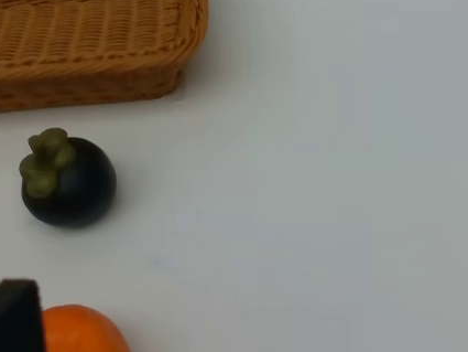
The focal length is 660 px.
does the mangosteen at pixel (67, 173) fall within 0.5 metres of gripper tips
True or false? true
